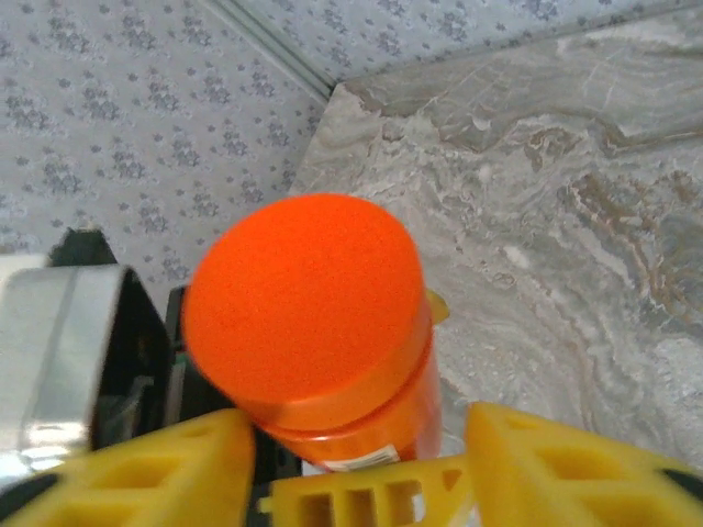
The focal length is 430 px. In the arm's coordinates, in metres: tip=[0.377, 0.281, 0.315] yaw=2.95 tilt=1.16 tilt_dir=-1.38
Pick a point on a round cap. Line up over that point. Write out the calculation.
Round cap: pixel (305, 312)
Where the gripper would land: (357, 426)
Error right in the image ≈ 0.009 m, ignoring height (the point only appears left of the landing spot because of the viewpoint)
Error up in the image ≈ 0.015 m
Image right, in the arm's axes = (cos(yaw), sin(yaw)) = (cos(2.95), sin(2.95)) = (-0.982, 0.190)
Image up, in the arm's axes = (-sin(yaw), cos(yaw)) = (-0.190, -0.982)
Move = error right × image right + error up × image up = 0.009 × (-0.982, 0.190) + 0.015 × (-0.190, -0.982) = (-0.012, -0.013) m
Target = tip + move = (0.377, 0.281) + (-0.012, -0.013) = (0.365, 0.268) m
Distance to move = √((-0.012)² + (-0.013)²) = 0.018 m
Already lined up (within 0.02 m)? 0.018 < 0.02, so yes
